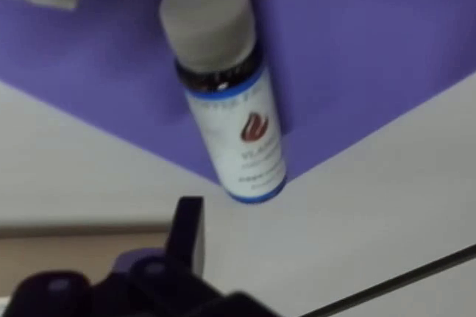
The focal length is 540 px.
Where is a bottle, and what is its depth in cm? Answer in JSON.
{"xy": [207, 18], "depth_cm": 13.3}
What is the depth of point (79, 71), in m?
0.16
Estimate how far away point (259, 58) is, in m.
0.15
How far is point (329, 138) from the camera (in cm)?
21.0
